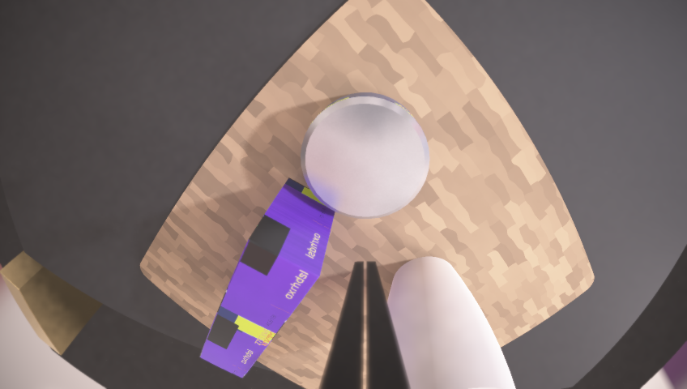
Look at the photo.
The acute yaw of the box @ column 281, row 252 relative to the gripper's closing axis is 58°.
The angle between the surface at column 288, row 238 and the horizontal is 90°.
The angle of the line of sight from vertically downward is 26°.
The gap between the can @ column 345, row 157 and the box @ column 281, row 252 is 0.9 cm.
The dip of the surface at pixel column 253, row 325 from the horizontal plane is 0°.
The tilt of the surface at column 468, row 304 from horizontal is 82°.
